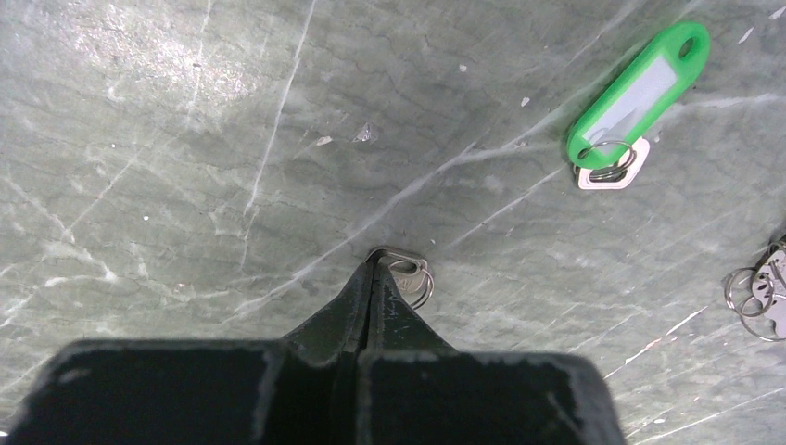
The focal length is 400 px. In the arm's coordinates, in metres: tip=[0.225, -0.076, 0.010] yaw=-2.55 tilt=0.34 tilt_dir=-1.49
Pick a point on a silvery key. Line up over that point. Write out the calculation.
Silvery key: pixel (413, 280)
Spot straight below the gripper: (374, 264)
Gap right in the image ~ 0.015 m
Gap up in the image ~ -0.009 m
Image right, in the arm's axes = (cos(yaw), sin(yaw)) = (cos(-2.55), sin(-2.55)) = (-0.830, -0.558)
Image up, in the arm's axes = (-sin(yaw), cos(yaw)) = (0.558, -0.830)
Move = gap right * image right + gap up * image up = 0.015 * (-0.830, -0.558) + (-0.009) * (0.558, -0.830) = (-0.017, -0.001) m
Goal = tip + move = (0.225, -0.076) + (-0.017, -0.001) = (0.208, -0.077) m
Distance to move = sqrt((-0.017)**2 + (-0.001)**2) = 0.017 m
Lined up before moving (within 0.02 m)? 0.017 < 0.02, so yes
